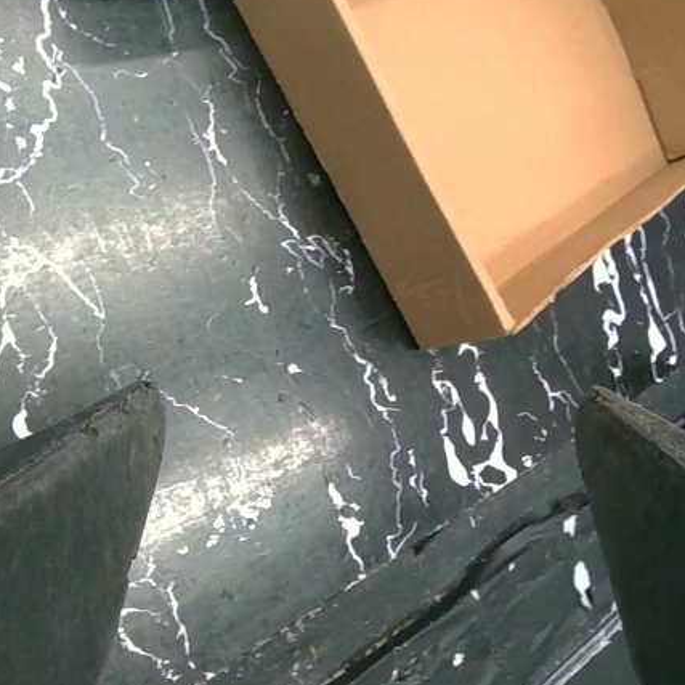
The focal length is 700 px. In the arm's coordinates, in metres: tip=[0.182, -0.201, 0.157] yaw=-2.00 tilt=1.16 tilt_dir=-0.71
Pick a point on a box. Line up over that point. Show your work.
Box: pixel (502, 61)
Spot straight below the gripper: (168, 425)
Gap right in the image ≈ 0.172 m
Gap up in the image ≈ 0.208 m
Image right, in the arm's axes = (cos(yaw), sin(yaw)) = (cos(-2.00), sin(-2.00)) = (-0.416, -0.909)
Image up, in the arm's axes = (-sin(yaw), cos(yaw)) = (0.909, -0.416)
Move = gap right × image right + gap up × image up = 0.172 × (-0.416, -0.909) + 0.208 × (0.909, -0.416) = (0.118, -0.243) m
New position = tip + move = (0.182, -0.201) + (0.118, -0.243) = (0.300, -0.444) m
Distance to move = √(0.118² + (-0.243)²) = 0.270 m
Lined up already (within 0.02 m)? 0.270 ≥ 0.02, so no
